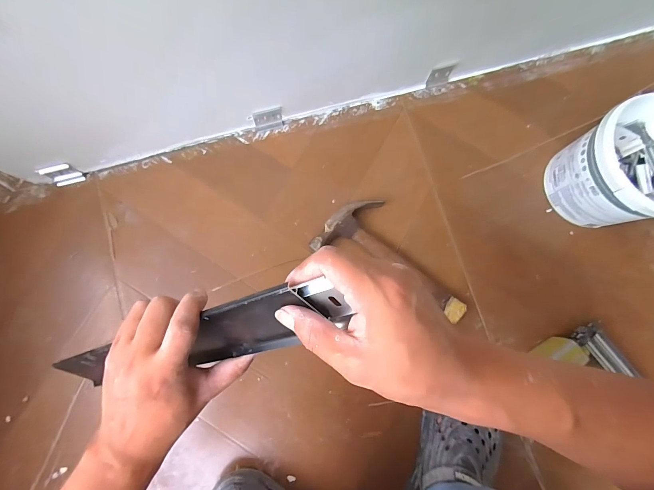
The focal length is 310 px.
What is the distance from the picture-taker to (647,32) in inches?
26.40

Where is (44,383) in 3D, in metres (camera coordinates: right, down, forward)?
(-0.475, 0.233, 0.528)

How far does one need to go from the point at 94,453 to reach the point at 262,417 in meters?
0.310

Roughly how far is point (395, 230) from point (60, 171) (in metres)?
0.603

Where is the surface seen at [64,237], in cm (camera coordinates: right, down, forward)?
(-47.0, -1.3, 56.4)

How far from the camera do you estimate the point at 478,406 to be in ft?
0.635

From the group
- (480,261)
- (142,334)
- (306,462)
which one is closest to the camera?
(142,334)

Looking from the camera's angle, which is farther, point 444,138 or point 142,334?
point 444,138

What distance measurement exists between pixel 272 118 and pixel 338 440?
1.909 feet

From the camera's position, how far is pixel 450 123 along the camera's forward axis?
0.619m

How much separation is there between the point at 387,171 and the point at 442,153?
0.123 metres

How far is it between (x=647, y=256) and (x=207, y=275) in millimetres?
818

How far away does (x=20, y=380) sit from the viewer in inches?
20.64

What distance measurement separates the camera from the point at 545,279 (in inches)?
22.81

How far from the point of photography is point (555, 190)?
58.2 centimetres

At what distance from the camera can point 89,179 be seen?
0.579 meters

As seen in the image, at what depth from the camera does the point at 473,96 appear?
0.631 m

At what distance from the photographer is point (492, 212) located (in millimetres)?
603

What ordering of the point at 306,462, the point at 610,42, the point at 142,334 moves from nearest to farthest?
the point at 142,334, the point at 306,462, the point at 610,42

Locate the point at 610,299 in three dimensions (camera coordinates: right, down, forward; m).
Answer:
(0.533, 0.102, 0.590)

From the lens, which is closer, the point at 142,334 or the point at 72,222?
the point at 142,334

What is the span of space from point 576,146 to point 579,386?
49.6 cm
